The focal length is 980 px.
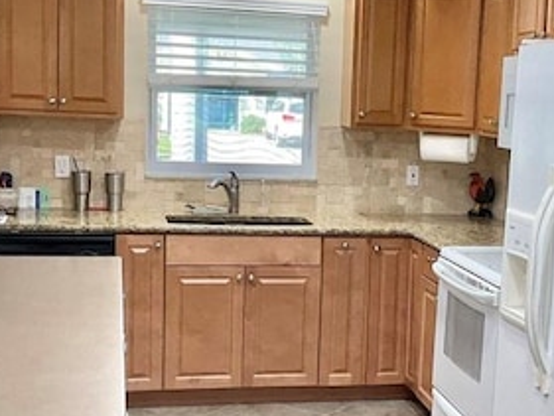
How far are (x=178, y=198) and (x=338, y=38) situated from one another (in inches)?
48.3

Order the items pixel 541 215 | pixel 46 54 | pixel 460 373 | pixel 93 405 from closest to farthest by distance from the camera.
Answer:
pixel 93 405 < pixel 541 215 < pixel 460 373 < pixel 46 54

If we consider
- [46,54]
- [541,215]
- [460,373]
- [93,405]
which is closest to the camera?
[93,405]

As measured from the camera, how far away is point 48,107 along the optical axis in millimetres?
4910

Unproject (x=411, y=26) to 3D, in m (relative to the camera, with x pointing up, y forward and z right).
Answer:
(0.94, 5.06, 0.70)

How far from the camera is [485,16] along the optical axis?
16.1 ft

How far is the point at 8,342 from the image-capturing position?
253 cm

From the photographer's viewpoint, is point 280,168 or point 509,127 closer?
point 509,127

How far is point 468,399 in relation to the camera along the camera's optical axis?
3821 millimetres

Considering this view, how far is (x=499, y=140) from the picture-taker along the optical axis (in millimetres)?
4292

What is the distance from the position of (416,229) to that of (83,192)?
1.71 meters

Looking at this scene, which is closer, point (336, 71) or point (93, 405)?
point (93, 405)

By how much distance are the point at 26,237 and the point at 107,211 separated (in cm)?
63

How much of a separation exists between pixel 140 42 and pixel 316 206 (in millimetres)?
1270

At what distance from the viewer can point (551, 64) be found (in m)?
2.86

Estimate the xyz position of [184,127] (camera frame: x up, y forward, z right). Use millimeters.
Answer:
(431, 5343, -489)

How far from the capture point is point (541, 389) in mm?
2830

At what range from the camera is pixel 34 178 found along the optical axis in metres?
5.18

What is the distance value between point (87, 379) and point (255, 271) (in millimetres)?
2587

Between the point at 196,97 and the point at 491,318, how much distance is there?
7.76 feet

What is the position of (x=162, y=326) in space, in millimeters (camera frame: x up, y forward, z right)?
(-568, 4747, -542)

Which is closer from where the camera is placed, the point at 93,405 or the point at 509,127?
the point at 93,405

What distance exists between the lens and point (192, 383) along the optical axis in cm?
481
